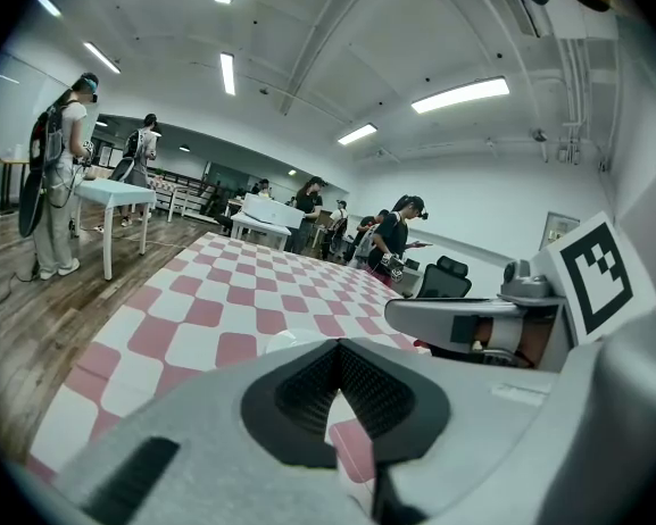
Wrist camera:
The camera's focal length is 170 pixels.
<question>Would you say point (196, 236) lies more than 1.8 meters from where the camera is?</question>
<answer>yes</answer>
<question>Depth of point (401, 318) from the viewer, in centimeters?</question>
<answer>~13.5 centimeters</answer>
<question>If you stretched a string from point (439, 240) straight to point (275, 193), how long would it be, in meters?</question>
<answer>~4.677 meters</answer>
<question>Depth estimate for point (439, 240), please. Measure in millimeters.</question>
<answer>~2624 millimeters</answer>
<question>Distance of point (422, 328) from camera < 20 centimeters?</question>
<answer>yes</answer>
